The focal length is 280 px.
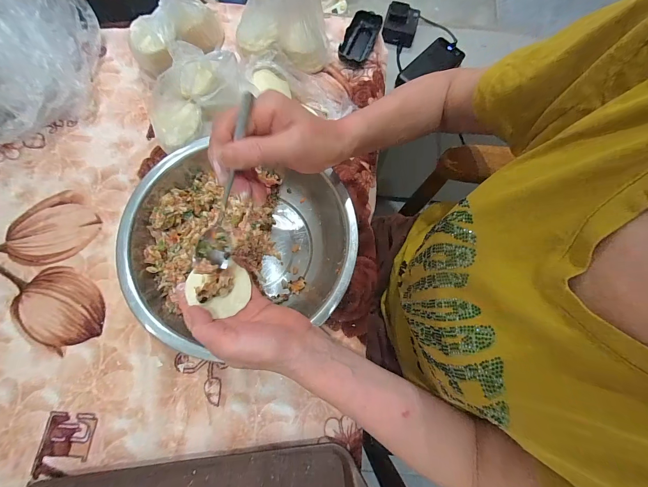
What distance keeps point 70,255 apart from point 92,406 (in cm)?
20.9

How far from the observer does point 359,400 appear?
0.269m

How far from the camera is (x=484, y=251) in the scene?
219mm

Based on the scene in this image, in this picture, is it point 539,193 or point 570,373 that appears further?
point 539,193

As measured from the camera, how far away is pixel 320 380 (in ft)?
0.862

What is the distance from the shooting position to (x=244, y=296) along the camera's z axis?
1.024 ft

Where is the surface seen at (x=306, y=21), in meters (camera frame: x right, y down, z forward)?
(-0.028, -0.346, 0.432)

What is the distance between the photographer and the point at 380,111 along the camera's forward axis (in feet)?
1.022

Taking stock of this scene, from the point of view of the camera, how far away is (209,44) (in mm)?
474

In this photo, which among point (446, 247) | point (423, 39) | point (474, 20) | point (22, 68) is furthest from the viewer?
point (474, 20)

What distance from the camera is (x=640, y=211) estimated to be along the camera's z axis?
5.91 inches

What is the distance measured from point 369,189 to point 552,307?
0.995 feet

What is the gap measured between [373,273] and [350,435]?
0.209m

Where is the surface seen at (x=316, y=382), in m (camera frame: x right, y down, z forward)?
(-0.007, 0.132, 0.264)

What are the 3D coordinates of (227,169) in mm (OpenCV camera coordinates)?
(-79, -60, 225)

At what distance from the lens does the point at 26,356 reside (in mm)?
363

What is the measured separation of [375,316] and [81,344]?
16.82 inches

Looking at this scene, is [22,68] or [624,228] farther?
[22,68]

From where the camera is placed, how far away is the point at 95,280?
392mm

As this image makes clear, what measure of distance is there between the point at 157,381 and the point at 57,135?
42.1 cm

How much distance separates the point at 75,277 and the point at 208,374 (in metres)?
0.240

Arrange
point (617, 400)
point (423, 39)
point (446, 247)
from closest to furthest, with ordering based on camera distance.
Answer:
point (617, 400) < point (446, 247) < point (423, 39)
